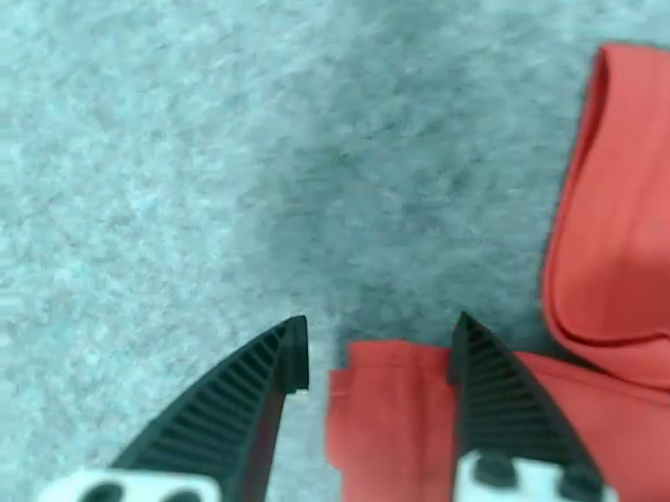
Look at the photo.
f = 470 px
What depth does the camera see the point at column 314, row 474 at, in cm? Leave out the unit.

14.1

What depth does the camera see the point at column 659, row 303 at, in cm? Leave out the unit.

12.1

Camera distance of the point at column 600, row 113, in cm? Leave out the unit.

11.9

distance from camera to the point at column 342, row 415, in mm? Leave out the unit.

122

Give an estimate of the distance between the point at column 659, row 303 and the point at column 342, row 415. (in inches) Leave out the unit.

3.4

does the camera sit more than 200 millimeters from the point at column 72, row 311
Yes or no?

No

